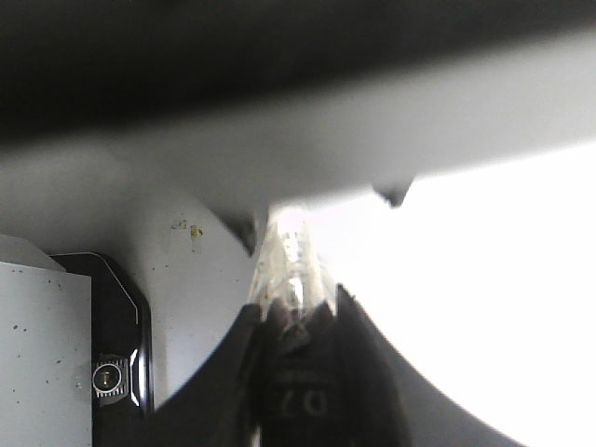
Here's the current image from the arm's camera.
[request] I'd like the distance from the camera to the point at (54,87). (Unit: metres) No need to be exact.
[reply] 0.08
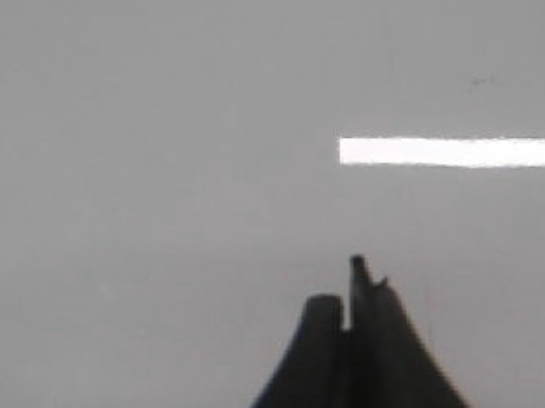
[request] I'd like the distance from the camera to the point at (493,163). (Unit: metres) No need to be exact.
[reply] 0.30
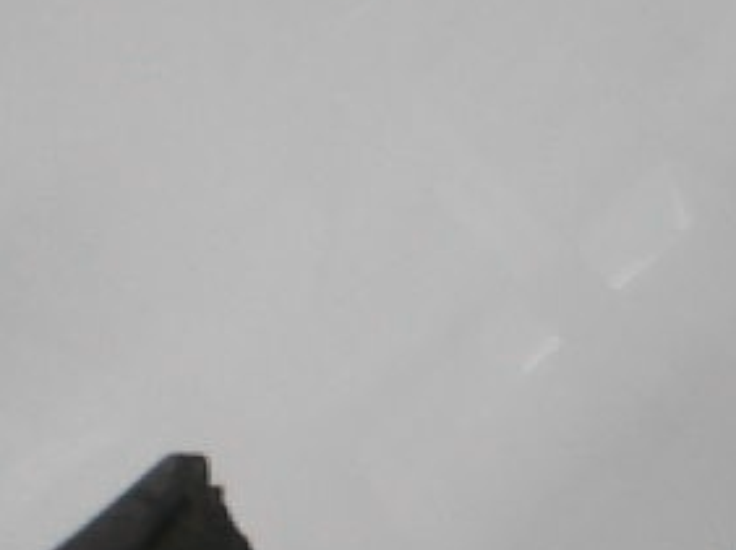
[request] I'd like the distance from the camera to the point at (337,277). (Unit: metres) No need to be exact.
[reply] 0.37
